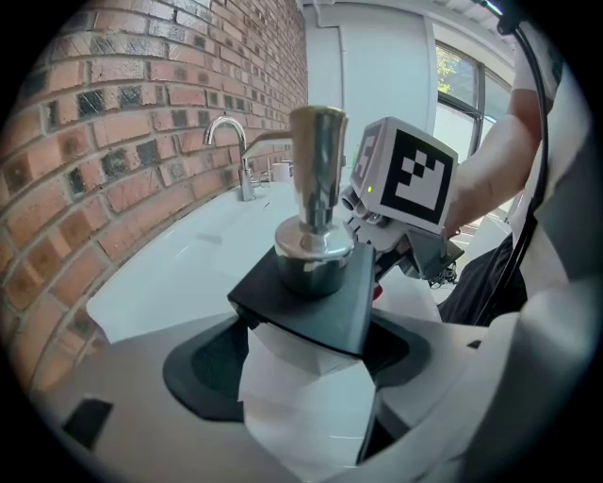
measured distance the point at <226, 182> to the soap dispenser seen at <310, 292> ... 51 centimeters
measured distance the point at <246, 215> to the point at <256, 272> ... 36 centimeters
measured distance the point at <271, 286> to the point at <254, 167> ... 68 centimeters
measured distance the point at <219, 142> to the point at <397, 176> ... 51 centimeters
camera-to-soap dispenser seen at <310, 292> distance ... 7 centimeters
